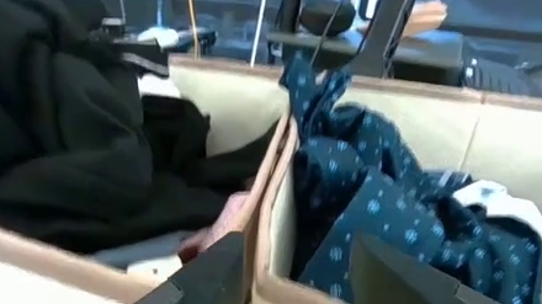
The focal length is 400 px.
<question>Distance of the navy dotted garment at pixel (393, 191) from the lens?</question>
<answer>Approx. 7.0 in</answer>
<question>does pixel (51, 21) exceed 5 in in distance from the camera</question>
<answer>Yes</answer>
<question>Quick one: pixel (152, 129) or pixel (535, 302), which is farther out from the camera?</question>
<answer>Pixel (152, 129)</answer>
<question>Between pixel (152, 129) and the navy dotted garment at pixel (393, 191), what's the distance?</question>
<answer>Approx. 6.7 in</answer>
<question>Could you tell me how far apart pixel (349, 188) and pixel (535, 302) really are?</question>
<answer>Approx. 4.1 in</answer>
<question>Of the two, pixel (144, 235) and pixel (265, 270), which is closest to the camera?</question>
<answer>Pixel (265, 270)</answer>
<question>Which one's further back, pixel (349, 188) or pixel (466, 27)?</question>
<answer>Pixel (466, 27)</answer>
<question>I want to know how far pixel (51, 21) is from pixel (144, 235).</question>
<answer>Approx. 5.3 in</answer>
